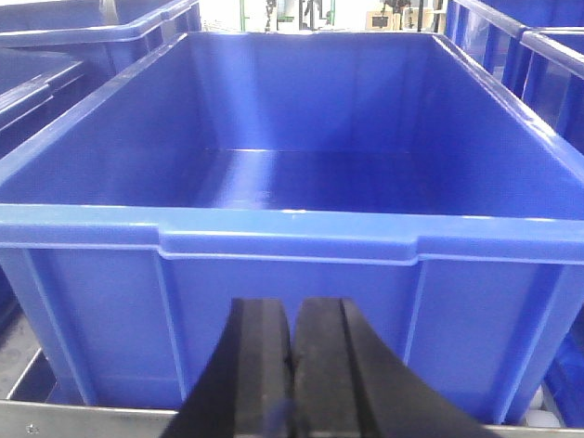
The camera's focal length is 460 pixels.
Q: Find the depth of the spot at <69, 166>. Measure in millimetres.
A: 332
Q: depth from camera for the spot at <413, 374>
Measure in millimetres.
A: 81
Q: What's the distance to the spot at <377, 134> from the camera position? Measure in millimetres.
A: 672
